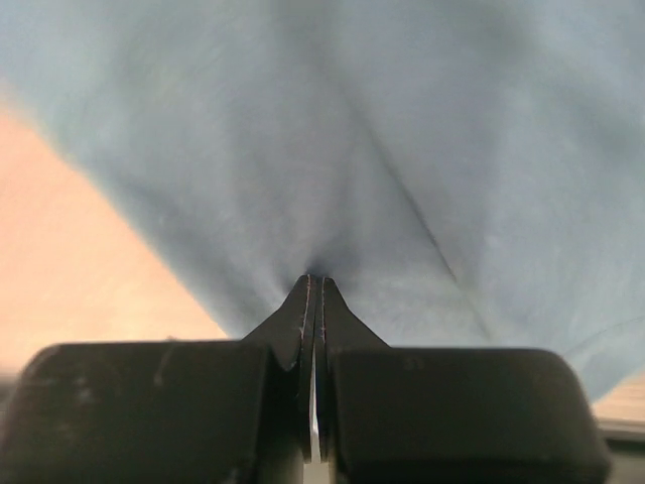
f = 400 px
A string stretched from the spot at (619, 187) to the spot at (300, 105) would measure 10.5 cm.
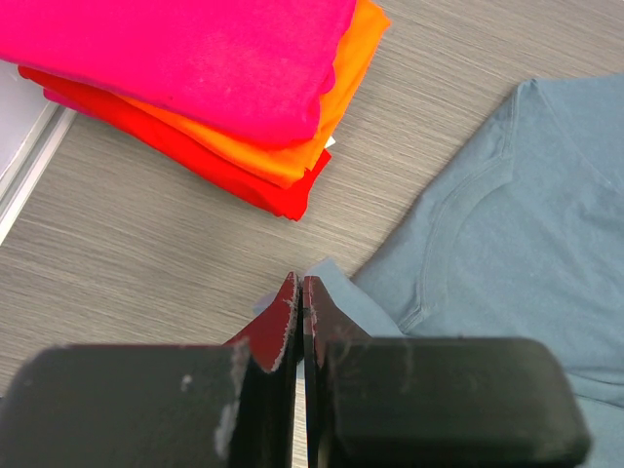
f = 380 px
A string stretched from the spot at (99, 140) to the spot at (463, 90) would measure 39.8 cm.
